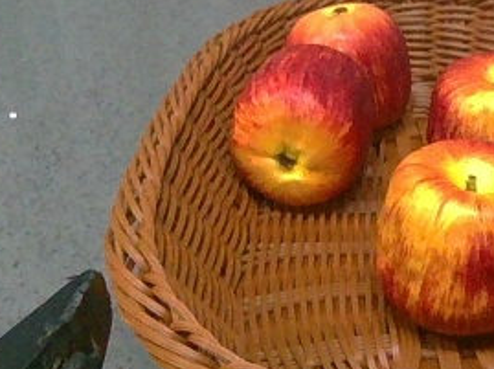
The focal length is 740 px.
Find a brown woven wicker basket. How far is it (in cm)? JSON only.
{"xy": [252, 300], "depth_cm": 29.5}
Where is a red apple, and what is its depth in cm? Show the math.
Location: (300, 136)
Endpoints: (302, 44), (302, 204)
Span in the image = 204 − 44 = 160 px
True span ≈ 7.4 cm
Depth = focal length × true span ÷ span in the image = 740 × 7.4 ÷ 160 = 34.2 cm
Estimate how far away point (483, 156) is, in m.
0.272
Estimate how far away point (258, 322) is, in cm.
28.4
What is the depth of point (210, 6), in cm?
62.1
